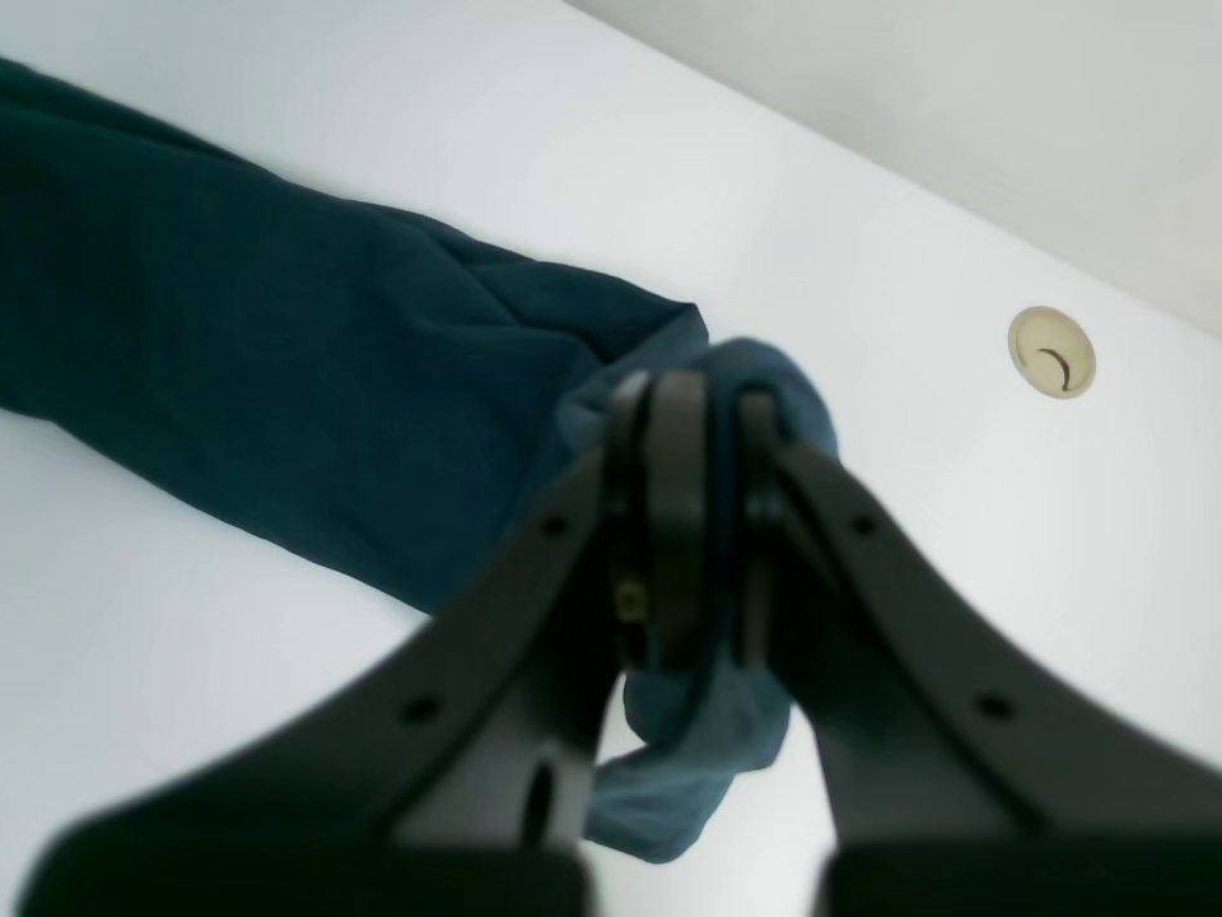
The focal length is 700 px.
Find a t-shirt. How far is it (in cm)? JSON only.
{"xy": [213, 357], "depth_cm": 33.3}
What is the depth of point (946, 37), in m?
0.434
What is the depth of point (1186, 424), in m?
0.481
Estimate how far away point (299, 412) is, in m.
0.336
